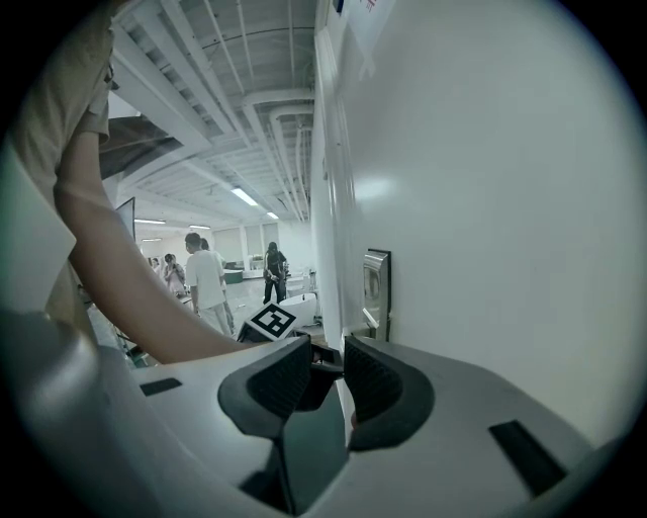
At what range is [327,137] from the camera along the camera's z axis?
0.327 metres

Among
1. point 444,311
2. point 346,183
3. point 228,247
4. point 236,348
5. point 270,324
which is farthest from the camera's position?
point 228,247

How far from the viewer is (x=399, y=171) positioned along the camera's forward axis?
5.37 inches

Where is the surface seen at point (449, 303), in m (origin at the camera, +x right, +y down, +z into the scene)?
(0.094, 0.032, 0.094)

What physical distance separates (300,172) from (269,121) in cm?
100.2

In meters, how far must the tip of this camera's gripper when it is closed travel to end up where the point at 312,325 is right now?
2.813

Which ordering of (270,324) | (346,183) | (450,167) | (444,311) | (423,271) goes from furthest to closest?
(346,183) > (270,324) > (423,271) > (444,311) > (450,167)

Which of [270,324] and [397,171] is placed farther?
[270,324]

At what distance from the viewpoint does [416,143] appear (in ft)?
0.337

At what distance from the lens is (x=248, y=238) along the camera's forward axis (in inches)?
165.40

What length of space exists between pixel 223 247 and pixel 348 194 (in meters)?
4.944

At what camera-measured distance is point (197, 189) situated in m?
2.339

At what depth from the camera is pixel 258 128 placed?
102.3cm

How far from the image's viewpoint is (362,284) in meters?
0.292

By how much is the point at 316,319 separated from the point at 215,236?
3874 mm

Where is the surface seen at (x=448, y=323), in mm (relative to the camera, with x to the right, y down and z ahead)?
(96, 48, 94)

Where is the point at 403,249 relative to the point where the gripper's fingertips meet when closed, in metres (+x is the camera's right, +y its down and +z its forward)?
(0.092, -0.065, 0.045)

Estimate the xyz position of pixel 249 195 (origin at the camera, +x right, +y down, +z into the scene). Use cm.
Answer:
(-152.7, -132.5, 279.4)

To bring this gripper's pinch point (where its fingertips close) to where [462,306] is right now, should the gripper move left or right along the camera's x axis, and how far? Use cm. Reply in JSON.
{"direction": "right", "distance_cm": 10.2}

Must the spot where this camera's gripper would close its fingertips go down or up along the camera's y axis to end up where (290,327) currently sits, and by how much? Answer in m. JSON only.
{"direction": "down", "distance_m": 0.043}

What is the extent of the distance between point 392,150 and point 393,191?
47 millimetres

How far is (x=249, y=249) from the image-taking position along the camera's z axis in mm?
4258

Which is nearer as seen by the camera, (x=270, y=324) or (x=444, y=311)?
(x=444, y=311)

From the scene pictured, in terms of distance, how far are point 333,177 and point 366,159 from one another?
0.153 metres

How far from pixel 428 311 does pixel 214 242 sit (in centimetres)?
524.8

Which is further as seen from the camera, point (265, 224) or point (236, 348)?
point (265, 224)

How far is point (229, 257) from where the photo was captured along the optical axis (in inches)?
167.10
